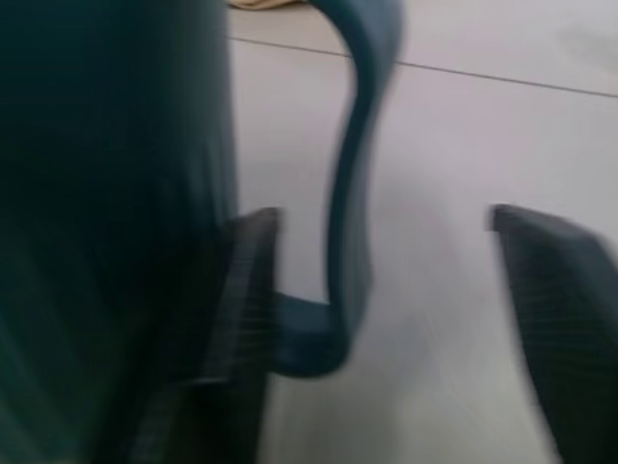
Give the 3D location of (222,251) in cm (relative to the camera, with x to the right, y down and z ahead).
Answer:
(-1.3, 0.3, 7.8)

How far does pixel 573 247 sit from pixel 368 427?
55 mm

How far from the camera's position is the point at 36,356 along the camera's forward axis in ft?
0.259

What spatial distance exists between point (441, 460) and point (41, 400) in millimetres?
71

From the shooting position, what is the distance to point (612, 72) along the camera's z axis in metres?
0.238

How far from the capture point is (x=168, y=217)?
0.077m

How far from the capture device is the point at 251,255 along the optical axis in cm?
7.7

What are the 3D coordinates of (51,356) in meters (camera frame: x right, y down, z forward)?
(-0.038, 0.018, 0.080)

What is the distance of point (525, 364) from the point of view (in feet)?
0.281

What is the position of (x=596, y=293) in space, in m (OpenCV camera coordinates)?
(0.037, 0.008, 0.066)

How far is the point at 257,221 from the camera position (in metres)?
0.085

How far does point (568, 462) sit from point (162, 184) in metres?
0.068

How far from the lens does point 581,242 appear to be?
0.245ft

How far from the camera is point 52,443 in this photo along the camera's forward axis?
0.313ft

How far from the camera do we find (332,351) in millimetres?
97
